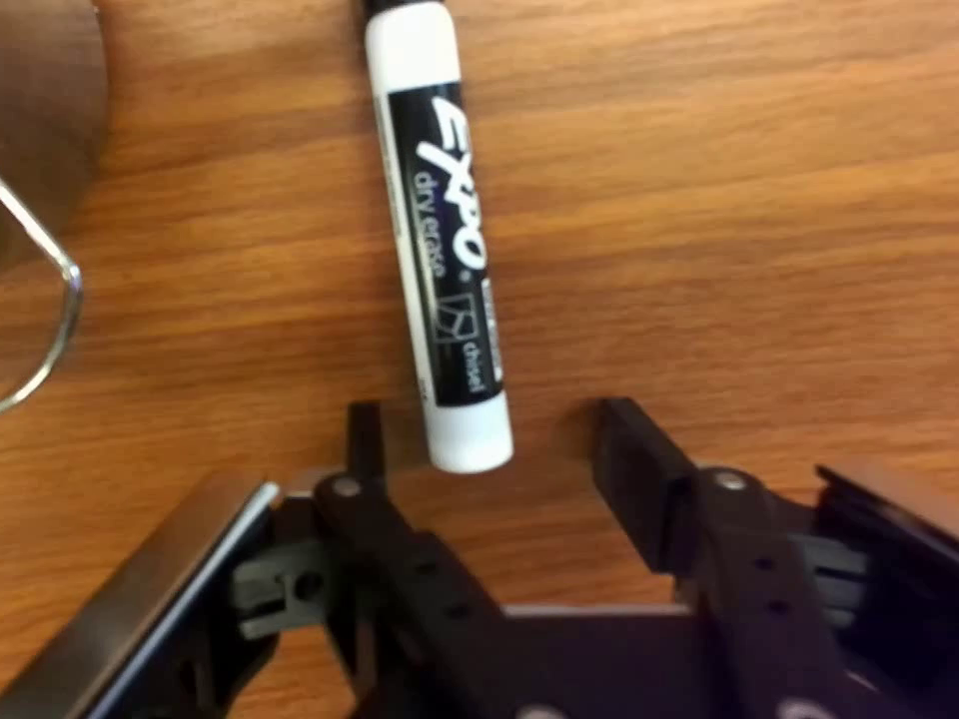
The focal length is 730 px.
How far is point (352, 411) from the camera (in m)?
0.163
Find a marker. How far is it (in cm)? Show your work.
Position in the image: (447, 251)
Edge pixels: (395, 240), (482, 228)
Span in pixels = sqrt((482 - 395)**2 + (240 - 228)**2) = 88 px
Real span ~ 1.8 cm
Distance = focal length * real span / span in pixels = 730 * 1.8 / 88 = 14.9 cm
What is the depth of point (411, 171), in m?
0.149
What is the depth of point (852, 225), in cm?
16.3
